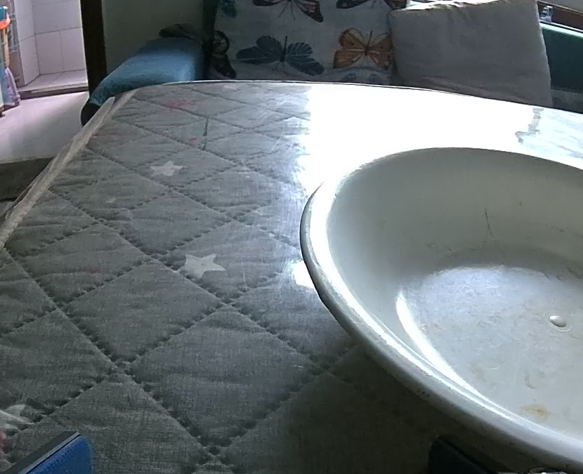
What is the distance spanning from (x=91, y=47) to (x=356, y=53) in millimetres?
959

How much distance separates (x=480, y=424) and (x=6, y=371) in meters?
0.16

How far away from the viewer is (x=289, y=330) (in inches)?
7.91

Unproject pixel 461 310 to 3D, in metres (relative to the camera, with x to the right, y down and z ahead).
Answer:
(0.071, 0.029, 0.210)

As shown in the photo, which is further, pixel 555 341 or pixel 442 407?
pixel 555 341

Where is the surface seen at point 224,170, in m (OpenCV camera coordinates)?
(-0.043, -0.043, 0.339)

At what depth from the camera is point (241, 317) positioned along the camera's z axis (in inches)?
8.16

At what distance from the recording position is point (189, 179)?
12.95 inches

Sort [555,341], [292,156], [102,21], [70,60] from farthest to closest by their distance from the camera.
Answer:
[70,60] → [102,21] → [292,156] → [555,341]

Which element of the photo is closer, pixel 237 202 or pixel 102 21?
pixel 237 202

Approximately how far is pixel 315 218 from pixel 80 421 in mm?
110

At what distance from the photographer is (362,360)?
0.613 feet

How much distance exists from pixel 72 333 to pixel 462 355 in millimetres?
153

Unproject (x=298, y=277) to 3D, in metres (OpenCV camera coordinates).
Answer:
(0.003, 0.018, 0.234)

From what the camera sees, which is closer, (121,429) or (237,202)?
(121,429)

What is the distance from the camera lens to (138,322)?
20.3 cm

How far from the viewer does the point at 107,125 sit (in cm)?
43.5

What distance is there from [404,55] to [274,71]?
0.43 meters

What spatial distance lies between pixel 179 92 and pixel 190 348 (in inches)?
15.63

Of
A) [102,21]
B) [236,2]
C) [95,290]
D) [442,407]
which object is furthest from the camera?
[102,21]

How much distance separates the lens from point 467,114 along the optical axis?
506mm

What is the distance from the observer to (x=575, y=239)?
257 millimetres

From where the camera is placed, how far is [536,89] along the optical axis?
164.1 cm
